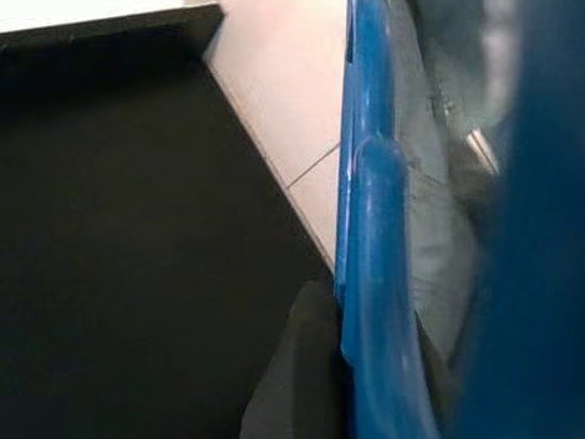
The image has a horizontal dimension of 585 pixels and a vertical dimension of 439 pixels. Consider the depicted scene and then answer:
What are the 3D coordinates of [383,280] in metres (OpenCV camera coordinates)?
(0.014, 0.009, 0.077)

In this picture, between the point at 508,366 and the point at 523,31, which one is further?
the point at 523,31

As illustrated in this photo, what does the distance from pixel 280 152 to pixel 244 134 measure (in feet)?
0.299

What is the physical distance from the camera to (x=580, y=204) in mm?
73

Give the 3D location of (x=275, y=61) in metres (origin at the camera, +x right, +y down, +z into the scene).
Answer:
(-0.033, -0.321, 1.028)

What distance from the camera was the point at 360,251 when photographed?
7.8 centimetres

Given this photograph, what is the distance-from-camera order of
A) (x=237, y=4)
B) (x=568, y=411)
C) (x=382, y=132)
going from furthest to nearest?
1. (x=237, y=4)
2. (x=382, y=132)
3. (x=568, y=411)

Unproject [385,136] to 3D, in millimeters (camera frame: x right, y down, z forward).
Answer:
(16, -14, 87)

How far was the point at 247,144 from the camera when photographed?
1.091 metres

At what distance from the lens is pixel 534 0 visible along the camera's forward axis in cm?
9.6

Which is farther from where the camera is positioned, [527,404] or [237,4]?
[237,4]

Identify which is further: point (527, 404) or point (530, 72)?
point (530, 72)

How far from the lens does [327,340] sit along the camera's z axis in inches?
3.01

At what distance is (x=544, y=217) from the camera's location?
0.251 ft

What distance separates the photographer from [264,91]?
1.092 meters

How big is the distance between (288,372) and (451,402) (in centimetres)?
2.3

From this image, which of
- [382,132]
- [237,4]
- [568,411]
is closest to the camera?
[568,411]

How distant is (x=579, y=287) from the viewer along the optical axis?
7.0cm

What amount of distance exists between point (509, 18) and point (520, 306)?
0.336 feet

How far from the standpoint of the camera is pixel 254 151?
1096mm

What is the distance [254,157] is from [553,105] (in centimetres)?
102.2

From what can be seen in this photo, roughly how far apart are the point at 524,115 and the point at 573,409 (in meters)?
0.049

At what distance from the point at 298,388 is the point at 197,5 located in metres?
1.067
